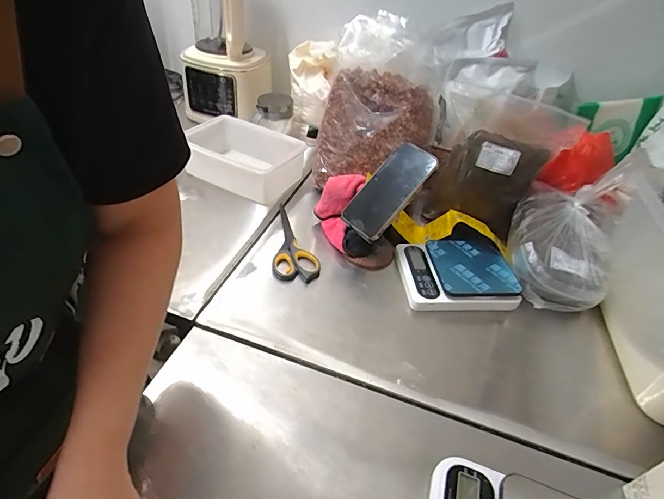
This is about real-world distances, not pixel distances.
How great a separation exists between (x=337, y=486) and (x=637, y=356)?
0.41 m

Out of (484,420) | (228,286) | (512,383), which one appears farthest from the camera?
(228,286)

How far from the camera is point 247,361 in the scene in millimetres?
492

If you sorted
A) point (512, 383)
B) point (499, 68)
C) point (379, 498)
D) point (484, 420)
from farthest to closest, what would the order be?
point (499, 68) → point (512, 383) → point (484, 420) → point (379, 498)

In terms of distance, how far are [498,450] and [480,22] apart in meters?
0.76

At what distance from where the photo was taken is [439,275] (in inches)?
23.82

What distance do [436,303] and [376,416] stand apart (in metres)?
0.19

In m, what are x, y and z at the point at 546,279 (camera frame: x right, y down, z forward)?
(0.313, 0.043, 0.569)

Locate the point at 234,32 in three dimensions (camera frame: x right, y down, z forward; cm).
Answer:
(-20.6, -45.9, 82.6)

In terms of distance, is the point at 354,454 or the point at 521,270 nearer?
the point at 354,454

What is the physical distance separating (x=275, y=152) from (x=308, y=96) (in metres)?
0.18

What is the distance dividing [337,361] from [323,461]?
0.12 m

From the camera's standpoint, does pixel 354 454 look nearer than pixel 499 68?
Yes

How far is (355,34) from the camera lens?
0.71 m

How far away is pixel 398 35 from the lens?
0.68m

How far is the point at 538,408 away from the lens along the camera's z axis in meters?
0.47

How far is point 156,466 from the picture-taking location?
1.290 feet

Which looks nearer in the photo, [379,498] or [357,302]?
[379,498]

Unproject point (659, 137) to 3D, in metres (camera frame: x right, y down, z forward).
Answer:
(0.604, -0.207, 0.717)

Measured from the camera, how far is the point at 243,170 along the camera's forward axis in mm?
718

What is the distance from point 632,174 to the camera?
1.753ft

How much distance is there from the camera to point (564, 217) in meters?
0.62

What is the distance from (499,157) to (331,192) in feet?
0.92
